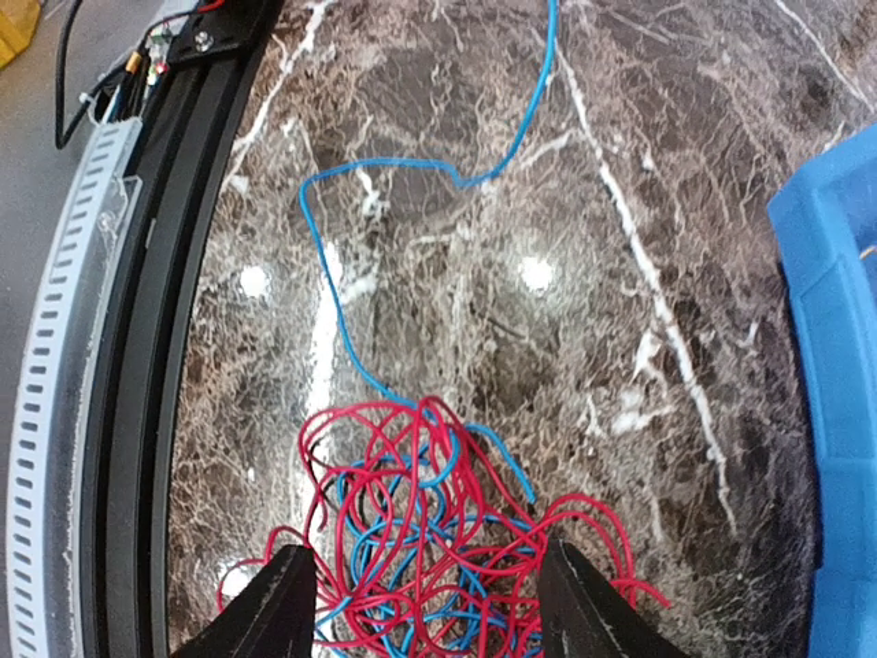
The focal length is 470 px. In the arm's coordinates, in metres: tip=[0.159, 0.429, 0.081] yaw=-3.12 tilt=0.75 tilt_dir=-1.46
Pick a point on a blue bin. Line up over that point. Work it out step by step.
Blue bin: pixel (824, 213)
Spot straight below the gripper: (445, 528)
Offset right in the picture ≈ 0.145 m
Offset up in the picture ≈ 0.099 m
Picture right, in the arm's axes = (cos(yaw), sin(yaw)) = (cos(-3.12), sin(-3.12)) = (-1.000, -0.022)
Picture up, in the arm's axes = (-sin(yaw), cos(yaw)) = (0.022, -1.000)
Move = offset right × picture right + offset up × picture up = 0.145 × (-1.000, -0.022) + 0.099 × (0.022, -1.000) = (-0.143, -0.102) m
New position = tip + move = (0.159, 0.429) + (-0.143, -0.102) = (0.016, 0.327) m
Distance to move = √((-0.143)² + (-0.102)²) = 0.176 m
Lined up to begin with (within 0.02 m)? 0.176 ≥ 0.02, so no
